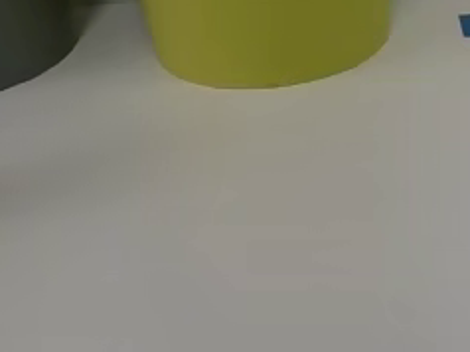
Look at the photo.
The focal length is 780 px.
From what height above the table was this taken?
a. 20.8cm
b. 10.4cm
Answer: a
